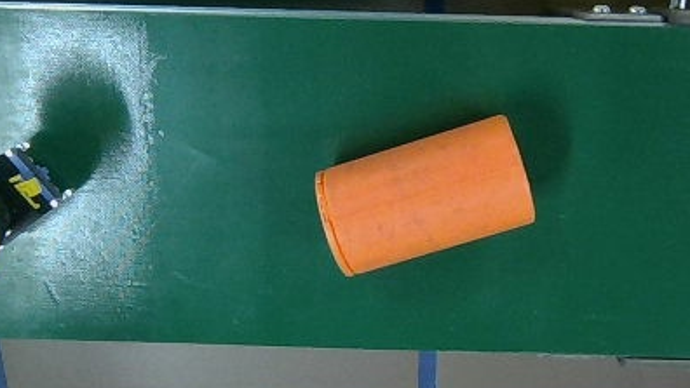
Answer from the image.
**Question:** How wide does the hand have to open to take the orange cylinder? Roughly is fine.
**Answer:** 4 centimetres.

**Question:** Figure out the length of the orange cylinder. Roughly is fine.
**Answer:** 8 centimetres.

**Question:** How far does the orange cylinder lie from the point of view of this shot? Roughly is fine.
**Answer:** 32 centimetres.

